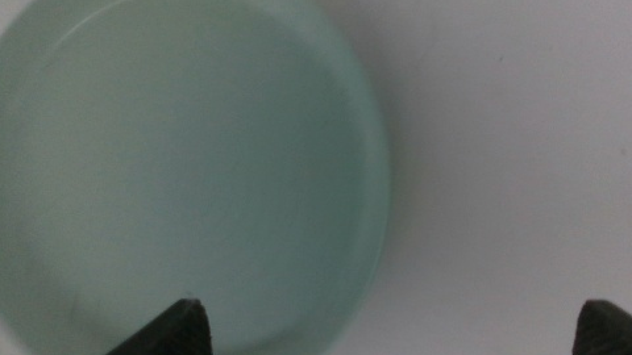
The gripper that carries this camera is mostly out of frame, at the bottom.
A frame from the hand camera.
gap between jaw tips and the green bowl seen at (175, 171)? No need to be exact. About 18cm from the green bowl.
